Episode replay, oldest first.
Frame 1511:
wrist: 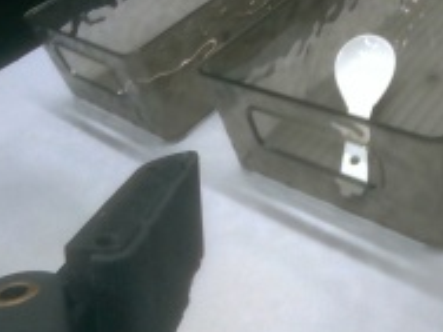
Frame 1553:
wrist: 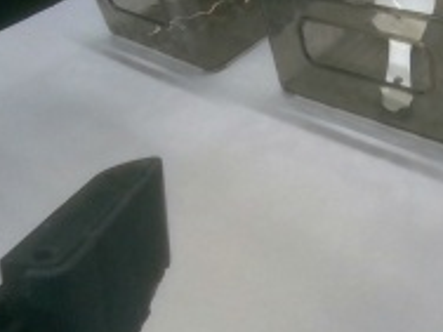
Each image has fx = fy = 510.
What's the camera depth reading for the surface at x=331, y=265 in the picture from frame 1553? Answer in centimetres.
22.8 cm.

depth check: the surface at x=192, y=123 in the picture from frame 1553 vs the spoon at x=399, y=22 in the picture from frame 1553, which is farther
The surface at x=192, y=123 in the picture from frame 1553.

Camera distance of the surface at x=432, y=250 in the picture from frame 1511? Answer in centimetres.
24.4 cm.

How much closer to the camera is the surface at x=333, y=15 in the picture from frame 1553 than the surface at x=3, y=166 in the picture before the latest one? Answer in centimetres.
16.7 cm.

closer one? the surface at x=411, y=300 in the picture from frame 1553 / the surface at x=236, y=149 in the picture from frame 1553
The surface at x=411, y=300 in the picture from frame 1553.

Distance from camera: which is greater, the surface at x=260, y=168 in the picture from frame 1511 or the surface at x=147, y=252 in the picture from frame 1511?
The surface at x=260, y=168 in the picture from frame 1511.

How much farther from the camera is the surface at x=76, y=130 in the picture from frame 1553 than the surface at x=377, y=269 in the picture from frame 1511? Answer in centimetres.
12.4 cm.

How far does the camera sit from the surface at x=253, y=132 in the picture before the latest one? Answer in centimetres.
29.0 cm.

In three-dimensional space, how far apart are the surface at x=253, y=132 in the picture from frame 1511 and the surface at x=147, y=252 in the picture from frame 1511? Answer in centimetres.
22.7 cm.

